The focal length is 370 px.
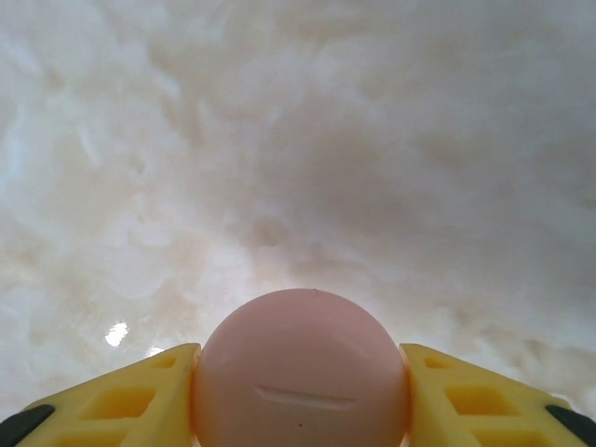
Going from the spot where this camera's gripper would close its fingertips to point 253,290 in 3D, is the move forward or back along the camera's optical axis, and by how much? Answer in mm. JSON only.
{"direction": "forward", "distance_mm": 73}

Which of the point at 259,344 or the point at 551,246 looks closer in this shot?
the point at 259,344

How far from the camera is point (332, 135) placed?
16.5 centimetres

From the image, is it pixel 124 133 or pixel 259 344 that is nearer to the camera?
pixel 259 344

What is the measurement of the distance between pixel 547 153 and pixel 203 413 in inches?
6.93

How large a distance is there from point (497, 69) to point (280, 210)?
0.117 metres

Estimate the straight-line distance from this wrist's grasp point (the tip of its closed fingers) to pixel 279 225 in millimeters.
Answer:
82

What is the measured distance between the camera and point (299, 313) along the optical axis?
0.258 ft

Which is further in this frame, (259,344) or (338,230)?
(338,230)

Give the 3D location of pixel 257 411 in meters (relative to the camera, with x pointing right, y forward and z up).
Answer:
(-0.008, 0.074, -0.037)

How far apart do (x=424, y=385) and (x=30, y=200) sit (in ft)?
0.600

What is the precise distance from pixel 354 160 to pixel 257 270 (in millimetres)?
66

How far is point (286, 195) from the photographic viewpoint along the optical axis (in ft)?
0.544

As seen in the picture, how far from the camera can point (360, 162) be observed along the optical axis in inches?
6.50

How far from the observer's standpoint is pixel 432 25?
0.536ft

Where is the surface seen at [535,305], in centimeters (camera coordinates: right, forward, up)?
(10.8, 16.4, -3.6)

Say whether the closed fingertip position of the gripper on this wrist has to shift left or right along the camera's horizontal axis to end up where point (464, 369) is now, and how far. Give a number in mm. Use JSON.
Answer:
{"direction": "right", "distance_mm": 34}

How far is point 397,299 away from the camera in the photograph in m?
0.165

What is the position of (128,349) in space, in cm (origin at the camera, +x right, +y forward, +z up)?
(-7.8, 16.8, -5.6)

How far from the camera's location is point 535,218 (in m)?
0.164

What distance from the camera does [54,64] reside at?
6.58 inches

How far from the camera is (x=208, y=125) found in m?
0.166

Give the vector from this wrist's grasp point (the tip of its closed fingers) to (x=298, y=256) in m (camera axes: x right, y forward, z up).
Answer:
(-0.001, 0.073, 0.022)

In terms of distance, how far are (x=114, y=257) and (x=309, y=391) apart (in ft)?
0.425
